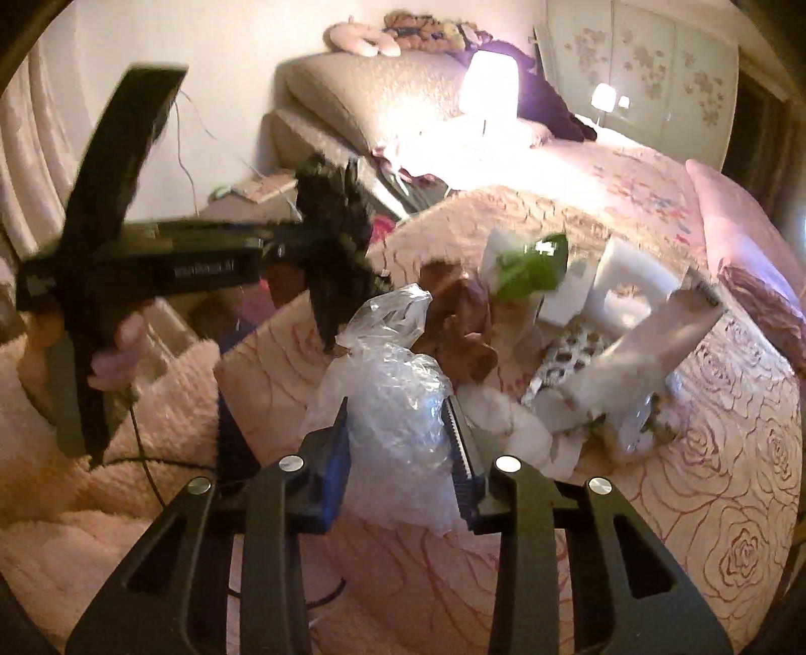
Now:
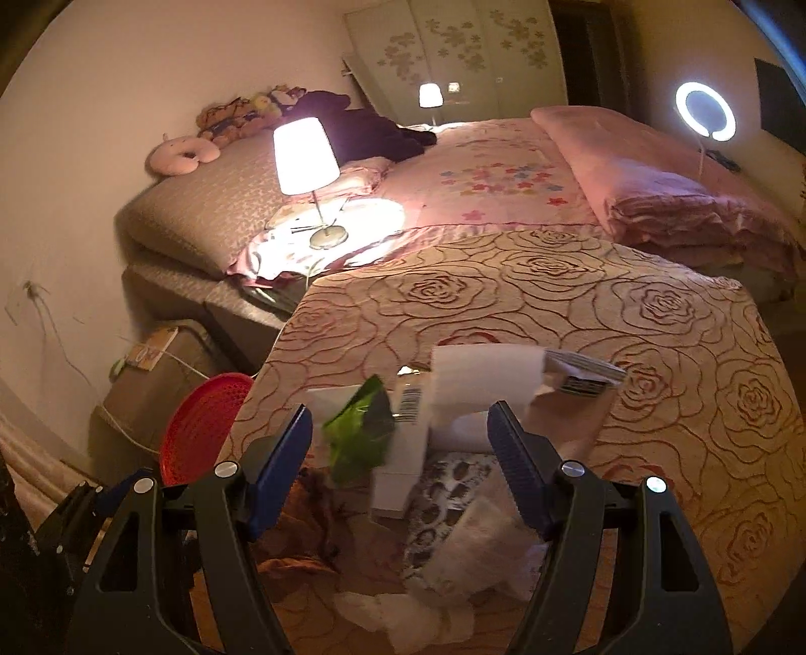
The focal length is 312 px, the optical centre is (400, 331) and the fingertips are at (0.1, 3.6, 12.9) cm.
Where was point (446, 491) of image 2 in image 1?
[579, 346]
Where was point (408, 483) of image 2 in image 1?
[564, 319]
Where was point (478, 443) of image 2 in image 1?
[610, 323]
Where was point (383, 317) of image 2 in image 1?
[548, 222]
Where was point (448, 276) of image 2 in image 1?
[602, 225]
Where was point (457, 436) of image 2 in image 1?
[602, 307]
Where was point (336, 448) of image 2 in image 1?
[515, 267]
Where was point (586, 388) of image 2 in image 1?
[709, 298]
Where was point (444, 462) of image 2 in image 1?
[582, 326]
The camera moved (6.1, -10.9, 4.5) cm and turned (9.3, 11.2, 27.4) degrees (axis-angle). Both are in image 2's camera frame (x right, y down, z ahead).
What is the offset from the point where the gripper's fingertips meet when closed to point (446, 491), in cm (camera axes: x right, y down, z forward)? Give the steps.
In image 1: (579, 346)
Lens distortion: too large to triangulate
Depth ≈ 17.6 cm
Right of the camera ≈ 2.9 cm
Down from the camera ≈ 10.1 cm
Offset = (right, down, depth) − fingertips = (2.9, 10.1, 17.6) − (0.1, 3.6, 12.9) = (2.8, 6.5, 4.7) cm
Would the fingertips close on that exact spot? no
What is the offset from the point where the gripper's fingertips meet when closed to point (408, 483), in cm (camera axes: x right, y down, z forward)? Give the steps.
In image 1: (564, 319)
Lens distortion: too large to triangulate
Depth ≈ 15.8 cm
Right of the camera ≈ 0.5 cm
Down from the camera ≈ 8.5 cm
Offset = (right, down, depth) − fingertips = (0.5, 8.5, 15.8) − (0.1, 3.6, 12.9) = (0.4, 4.9, 2.9) cm
Would the fingertips close on that exact spot? no
